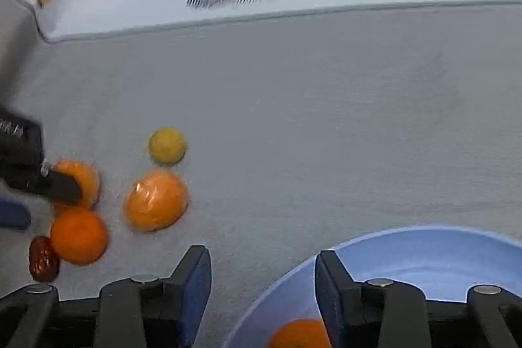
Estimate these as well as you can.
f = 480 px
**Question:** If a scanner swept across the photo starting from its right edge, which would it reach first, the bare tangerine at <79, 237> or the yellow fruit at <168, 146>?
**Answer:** The yellow fruit

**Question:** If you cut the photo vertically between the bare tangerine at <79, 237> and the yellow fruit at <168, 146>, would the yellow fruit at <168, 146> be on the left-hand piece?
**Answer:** No

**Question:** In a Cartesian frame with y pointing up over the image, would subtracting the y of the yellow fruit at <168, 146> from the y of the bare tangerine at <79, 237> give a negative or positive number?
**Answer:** Negative

